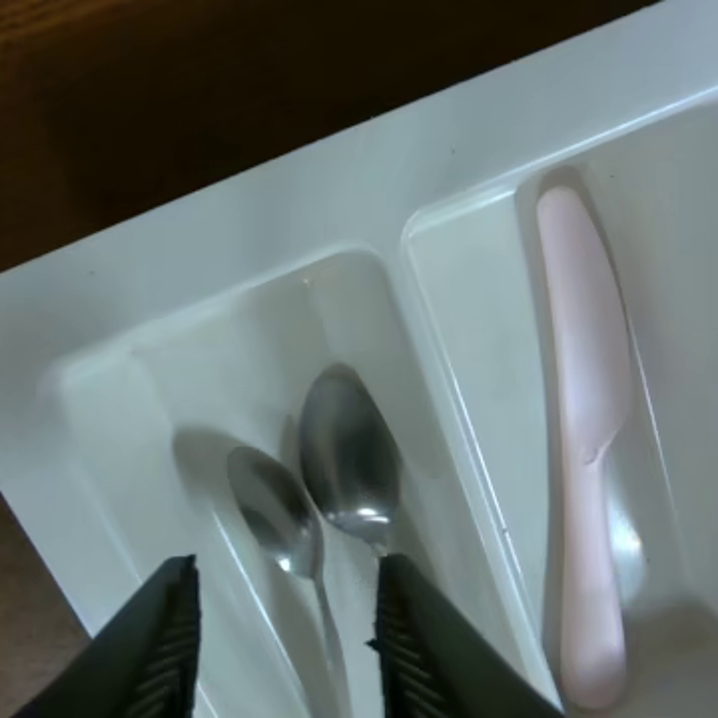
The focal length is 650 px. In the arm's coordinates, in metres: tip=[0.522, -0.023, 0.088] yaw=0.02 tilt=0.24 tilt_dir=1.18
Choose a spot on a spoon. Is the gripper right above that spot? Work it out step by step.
Spoon: at (346, 439)
Where the gripper would land: (259, 399)
Error right in the picture ≈ 0.024 m
Error up in the picture ≈ -0.010 m
Picture right, in the arm's axes = (cos(yaw), sin(yaw)) = (cos(0.02), sin(0.02)) = (1.000, 0.020)
Picture up, in the arm's axes = (-sin(yaw), cos(yaw)) = (-0.020, 1.000)
Move = error right × picture right + error up × picture up = 0.024 × (1.000, 0.020) + (-0.010) × (-0.020, 1.000) = (0.024, -0.010) m
New position = tip + move = (0.522, -0.023) + (0.024, -0.010) = (0.546, -0.033) m
Length of the move = √(0.024² + (-0.010)²) = 0.026 m
Lined up (within 0.02 m)? 0.026 ≥ 0.02, so no
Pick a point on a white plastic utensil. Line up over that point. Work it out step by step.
White plastic utensil: at (591, 328)
Where the gripper would land: (259, 399)
Error right in the picture ≈ 0.095 m
Error up in the picture ≈ 0.021 m
Picture right, in the arm's axes = (cos(yaw), sin(yaw)) = (cos(0.02), sin(0.02)) = (1.000, 0.020)
Picture up, in the arm's axes = (-sin(yaw), cos(yaw)) = (-0.020, 1.000)
Move = error right × picture right + error up × picture up = 0.095 × (1.000, 0.020) + 0.021 × (-0.020, 1.000) = (0.095, 0.023) m
New position = tip + move = (0.522, -0.023) + (0.095, 0.023) = (0.617, 0.000) m
Length of the move = √(0.095² + 0.023²) = 0.098 m
Lined up to begin with (within 0.02 m)? 0.098 ≥ 0.02, so no
